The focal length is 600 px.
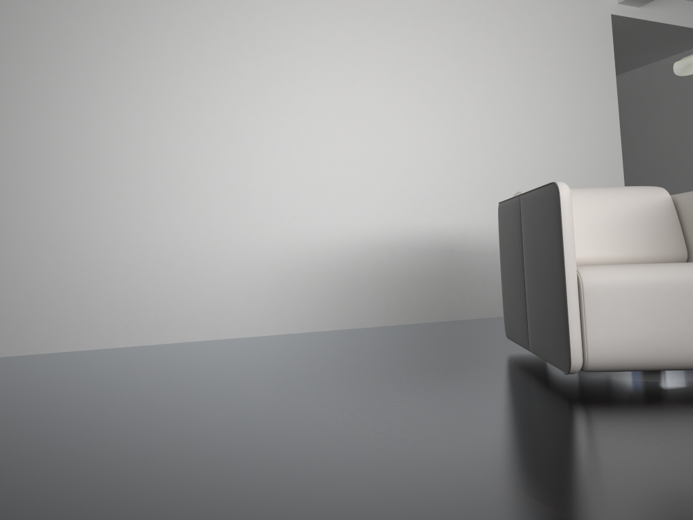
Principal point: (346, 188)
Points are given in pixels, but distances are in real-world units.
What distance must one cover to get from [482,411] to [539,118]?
305 centimetres

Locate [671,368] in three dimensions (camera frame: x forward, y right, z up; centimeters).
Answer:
(184, 100, -56)

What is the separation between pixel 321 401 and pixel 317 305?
1679 mm

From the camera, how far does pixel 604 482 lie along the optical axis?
1.13 meters

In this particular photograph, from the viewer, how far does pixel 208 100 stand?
3.38m

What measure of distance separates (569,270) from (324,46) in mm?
2314

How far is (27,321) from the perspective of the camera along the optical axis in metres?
2.91

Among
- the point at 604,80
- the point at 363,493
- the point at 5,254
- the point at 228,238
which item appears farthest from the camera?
the point at 604,80

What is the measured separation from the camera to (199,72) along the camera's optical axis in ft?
11.1

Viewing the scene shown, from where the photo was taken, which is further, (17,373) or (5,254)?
(5,254)

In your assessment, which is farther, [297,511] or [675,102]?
[675,102]

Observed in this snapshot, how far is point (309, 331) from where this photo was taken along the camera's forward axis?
3457 millimetres

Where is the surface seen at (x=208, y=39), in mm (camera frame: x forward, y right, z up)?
(3420, -794, 854)

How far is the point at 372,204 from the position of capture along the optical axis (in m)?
3.70

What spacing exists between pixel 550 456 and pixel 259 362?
58.4 inches

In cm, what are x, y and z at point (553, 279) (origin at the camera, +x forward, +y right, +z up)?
(195, 68, -30)

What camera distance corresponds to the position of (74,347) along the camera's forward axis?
2980 mm

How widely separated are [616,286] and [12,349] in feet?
8.86

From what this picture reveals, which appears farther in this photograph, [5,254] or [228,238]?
[228,238]

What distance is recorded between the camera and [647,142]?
19.7ft

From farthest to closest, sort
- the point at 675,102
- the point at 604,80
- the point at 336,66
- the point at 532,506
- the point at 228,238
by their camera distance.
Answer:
the point at 675,102, the point at 604,80, the point at 336,66, the point at 228,238, the point at 532,506

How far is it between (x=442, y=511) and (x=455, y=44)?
3.48m

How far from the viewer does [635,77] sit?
615cm
